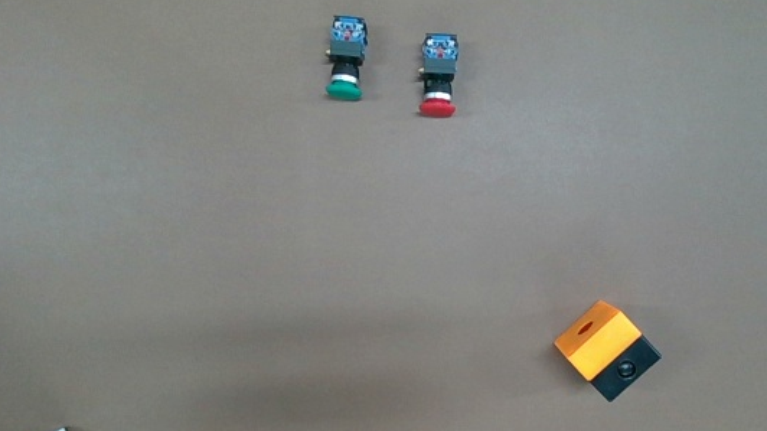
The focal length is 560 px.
Q1. Can the hand, opened 200 millimeters, get around the orange block at (603, 332)? Format: JSON
A1. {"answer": true}

Q2. I want to know how far the orange block at (603, 332) is from the camera. (in mm) No need to be exact. Format: JSON
A2. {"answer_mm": 563}

